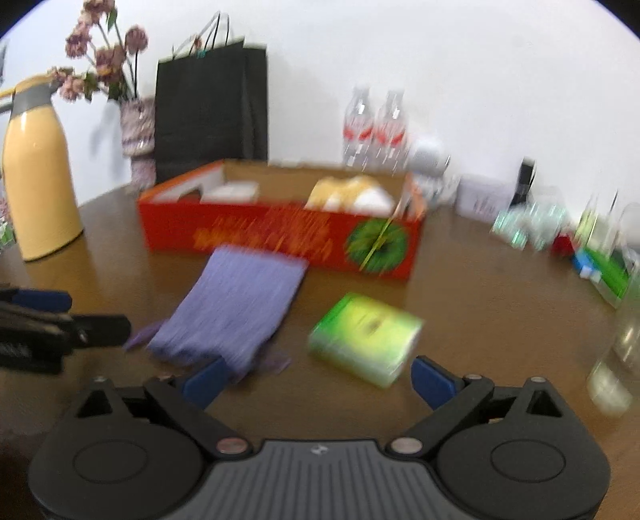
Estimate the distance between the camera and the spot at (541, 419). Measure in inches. It's roughly 2.2 in from the lens.
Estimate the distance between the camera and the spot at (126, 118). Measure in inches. It's roughly 20.2 in from the lens.
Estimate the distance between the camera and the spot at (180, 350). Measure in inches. It's roughly 7.3 in from the lens.
